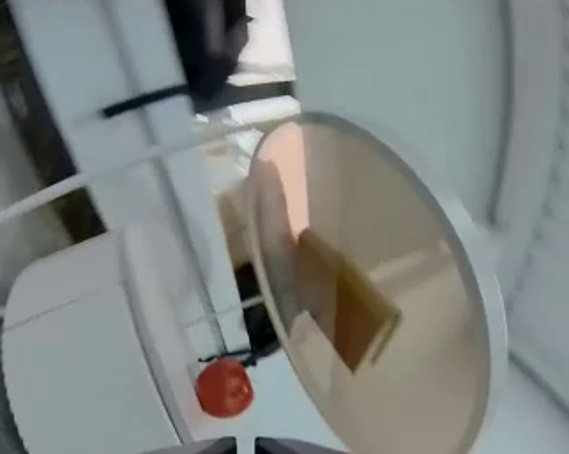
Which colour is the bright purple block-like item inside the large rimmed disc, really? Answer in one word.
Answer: Brown
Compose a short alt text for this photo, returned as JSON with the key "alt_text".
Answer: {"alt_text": "A blurry, tilted view of a brown block-like item inside a large pale disc with a grey rim, with a round red fruit nearby"}
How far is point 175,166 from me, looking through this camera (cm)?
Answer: 65.1
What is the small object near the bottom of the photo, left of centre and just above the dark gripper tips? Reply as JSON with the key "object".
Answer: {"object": "a round red fruit, like an apple or tomato"}
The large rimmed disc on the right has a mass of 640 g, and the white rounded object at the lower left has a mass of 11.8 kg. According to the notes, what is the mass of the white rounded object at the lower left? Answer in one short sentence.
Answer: Its mass is 11.8 kg.
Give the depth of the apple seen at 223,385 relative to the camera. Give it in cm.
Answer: 27.5
